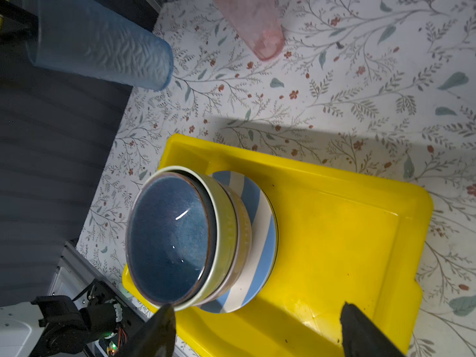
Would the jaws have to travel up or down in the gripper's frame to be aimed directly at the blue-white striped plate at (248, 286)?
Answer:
down
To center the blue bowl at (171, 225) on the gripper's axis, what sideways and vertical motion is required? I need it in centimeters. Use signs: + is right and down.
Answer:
-12, 10
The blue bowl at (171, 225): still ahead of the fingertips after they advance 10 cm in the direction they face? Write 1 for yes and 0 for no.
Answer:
1
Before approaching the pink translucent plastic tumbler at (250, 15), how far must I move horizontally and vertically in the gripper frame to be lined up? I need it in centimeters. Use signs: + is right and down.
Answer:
-1, -16
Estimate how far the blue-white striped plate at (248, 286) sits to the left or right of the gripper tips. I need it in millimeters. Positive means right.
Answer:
-13
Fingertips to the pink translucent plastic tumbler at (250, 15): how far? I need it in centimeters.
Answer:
38
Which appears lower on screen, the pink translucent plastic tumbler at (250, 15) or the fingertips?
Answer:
the fingertips
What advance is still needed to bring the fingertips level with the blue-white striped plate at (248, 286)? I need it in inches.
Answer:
6
